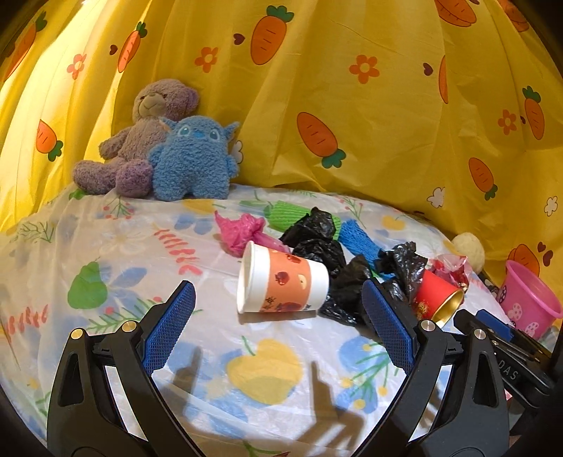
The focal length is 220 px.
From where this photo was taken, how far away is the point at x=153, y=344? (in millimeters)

61 millimeters

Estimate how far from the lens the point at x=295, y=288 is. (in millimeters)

187 millimeters

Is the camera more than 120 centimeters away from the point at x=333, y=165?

no

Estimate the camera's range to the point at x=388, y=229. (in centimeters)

45.4 centimeters

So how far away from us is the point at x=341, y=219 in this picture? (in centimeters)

46.8 centimeters

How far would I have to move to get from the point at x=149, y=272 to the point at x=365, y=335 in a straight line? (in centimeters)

25.8 centimeters

